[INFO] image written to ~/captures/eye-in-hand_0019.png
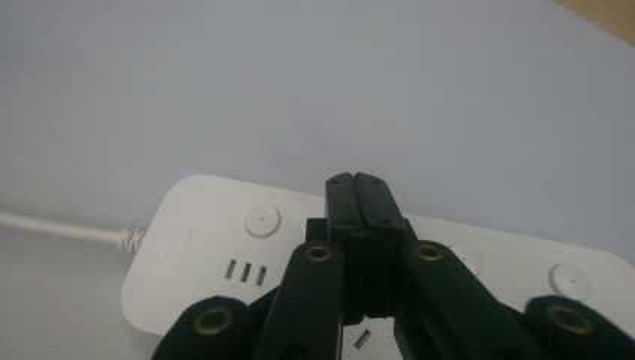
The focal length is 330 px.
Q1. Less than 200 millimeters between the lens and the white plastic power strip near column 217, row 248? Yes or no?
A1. Yes.

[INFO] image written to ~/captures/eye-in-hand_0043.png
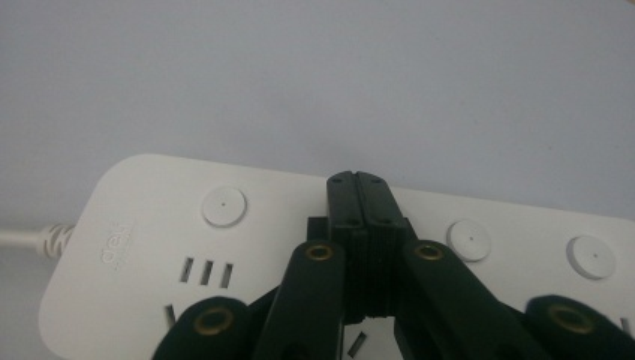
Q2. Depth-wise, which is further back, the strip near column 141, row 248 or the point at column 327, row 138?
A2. The point at column 327, row 138.

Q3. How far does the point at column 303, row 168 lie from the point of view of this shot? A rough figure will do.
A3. 149 millimeters.

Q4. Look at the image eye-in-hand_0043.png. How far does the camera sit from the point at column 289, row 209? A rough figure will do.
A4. 108 millimeters.

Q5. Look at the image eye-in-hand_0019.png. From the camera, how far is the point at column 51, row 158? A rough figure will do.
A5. 185 millimeters.

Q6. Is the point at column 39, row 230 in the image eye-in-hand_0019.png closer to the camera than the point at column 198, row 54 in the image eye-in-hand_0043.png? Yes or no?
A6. Yes.

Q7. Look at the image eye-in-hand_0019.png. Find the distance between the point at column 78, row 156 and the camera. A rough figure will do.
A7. 185 millimeters.

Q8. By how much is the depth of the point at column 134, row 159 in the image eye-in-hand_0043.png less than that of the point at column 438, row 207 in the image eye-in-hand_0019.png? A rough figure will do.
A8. 58 millimeters.

